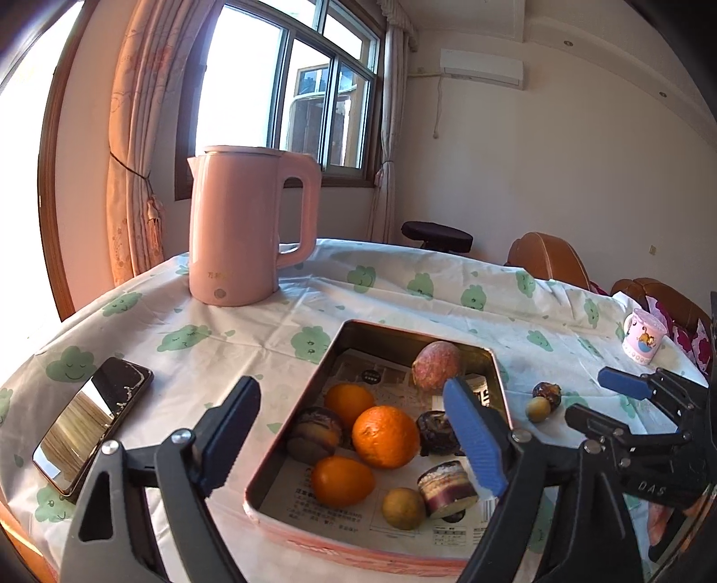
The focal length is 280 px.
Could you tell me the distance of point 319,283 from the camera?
417 millimetres

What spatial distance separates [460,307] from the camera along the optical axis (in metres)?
0.399

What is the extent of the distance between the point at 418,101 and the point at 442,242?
146.4 centimetres

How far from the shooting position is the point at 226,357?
0.840 feet

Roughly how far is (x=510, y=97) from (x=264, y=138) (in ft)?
7.135

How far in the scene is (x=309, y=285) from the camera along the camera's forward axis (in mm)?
418

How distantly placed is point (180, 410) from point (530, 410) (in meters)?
0.316

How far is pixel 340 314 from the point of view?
0.361 m

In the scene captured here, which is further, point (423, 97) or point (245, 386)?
point (423, 97)

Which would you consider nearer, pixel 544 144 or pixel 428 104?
pixel 544 144

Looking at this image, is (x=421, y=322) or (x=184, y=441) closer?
(x=184, y=441)

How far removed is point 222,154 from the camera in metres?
0.269

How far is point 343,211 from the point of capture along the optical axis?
1.984m

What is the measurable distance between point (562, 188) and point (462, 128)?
1061 mm

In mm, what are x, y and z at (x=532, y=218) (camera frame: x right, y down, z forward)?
(1635, -800, 1982)

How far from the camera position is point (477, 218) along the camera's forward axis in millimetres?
2235

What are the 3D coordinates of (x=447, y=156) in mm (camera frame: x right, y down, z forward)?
(885, -1384, 2135)

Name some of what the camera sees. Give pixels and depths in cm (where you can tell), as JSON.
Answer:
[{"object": "rectangular metal tin", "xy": [403, 335], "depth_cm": 25.9}, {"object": "pink kettle", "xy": [242, 224], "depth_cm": 32.0}, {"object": "reddish round fruit", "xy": [437, 367], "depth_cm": 22.0}, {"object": "small yellow-green fruit", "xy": [403, 507], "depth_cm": 12.3}, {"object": "phone", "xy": [90, 426]}]
